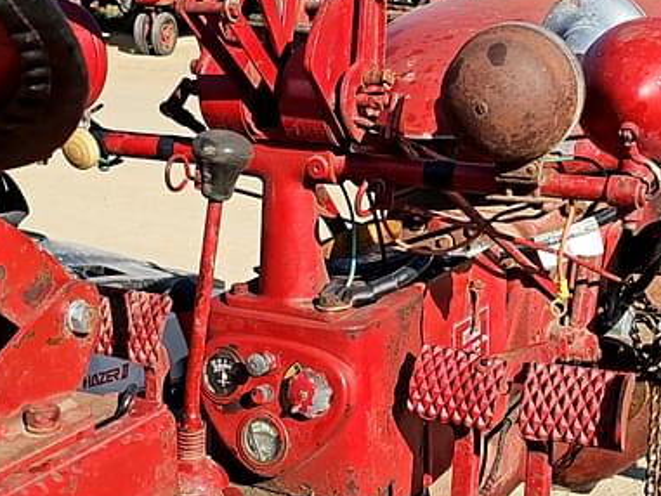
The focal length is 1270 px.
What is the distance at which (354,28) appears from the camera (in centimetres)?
231

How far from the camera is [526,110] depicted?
1903 millimetres

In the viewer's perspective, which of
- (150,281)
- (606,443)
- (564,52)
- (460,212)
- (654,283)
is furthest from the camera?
(150,281)

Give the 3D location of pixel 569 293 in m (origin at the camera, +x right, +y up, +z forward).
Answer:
(0.58, -0.11, 3.08)

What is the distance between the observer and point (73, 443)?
4.74 feet

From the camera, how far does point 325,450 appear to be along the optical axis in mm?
2430

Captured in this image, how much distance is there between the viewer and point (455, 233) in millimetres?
2841

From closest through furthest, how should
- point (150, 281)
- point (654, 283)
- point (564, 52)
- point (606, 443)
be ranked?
point (564, 52) → point (606, 443) → point (654, 283) → point (150, 281)

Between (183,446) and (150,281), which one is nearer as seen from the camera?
(183,446)

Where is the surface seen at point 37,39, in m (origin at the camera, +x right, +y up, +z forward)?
(-0.23, 0.16, 1.00)

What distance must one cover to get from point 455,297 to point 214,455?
2.03 feet

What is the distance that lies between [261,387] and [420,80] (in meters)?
0.86

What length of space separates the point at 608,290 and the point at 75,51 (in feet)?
7.92

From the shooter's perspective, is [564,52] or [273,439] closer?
[564,52]

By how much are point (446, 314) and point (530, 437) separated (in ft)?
1.39

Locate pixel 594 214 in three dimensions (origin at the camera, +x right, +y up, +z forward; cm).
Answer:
(63, 8, 299)

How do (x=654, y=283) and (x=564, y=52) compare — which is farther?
(x=654, y=283)

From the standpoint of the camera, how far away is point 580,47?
2.80 metres

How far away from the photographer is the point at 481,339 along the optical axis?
2866 mm

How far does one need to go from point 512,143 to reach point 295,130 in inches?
21.5

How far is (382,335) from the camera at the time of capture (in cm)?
241

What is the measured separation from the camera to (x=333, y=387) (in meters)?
2.36

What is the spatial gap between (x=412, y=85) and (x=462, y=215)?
33 cm
